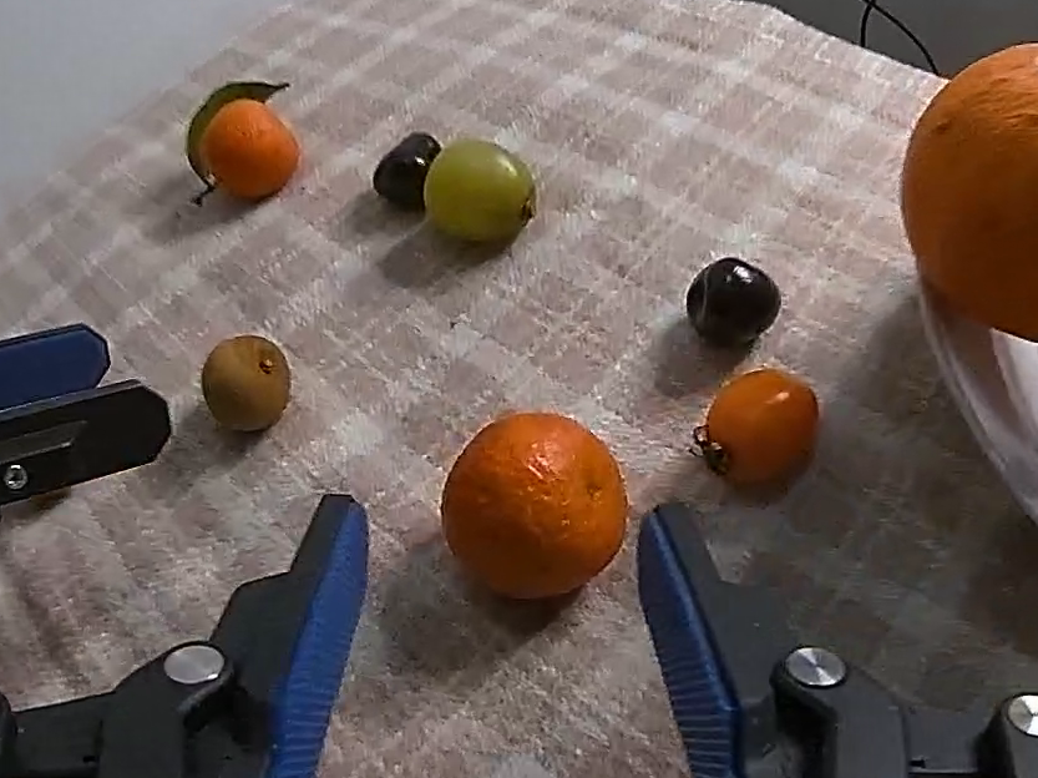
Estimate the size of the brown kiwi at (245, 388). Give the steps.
Actual span ~ 2.6 cm
Opposite edges: (245, 336), (245, 432)
Apparent span = 432 - 336 = 96 px
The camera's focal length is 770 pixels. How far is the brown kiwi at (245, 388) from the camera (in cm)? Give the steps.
Depth = focal length * actual span / apparent span = 770 * 2.6 / 96 = 20.9 cm
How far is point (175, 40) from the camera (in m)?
0.382
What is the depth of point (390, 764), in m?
0.141
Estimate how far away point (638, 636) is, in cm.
15.3
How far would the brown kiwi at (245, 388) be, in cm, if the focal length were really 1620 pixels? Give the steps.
Depth = focal length * actual span / apparent span = 1620 * 2.6 / 96 = 43.9 cm
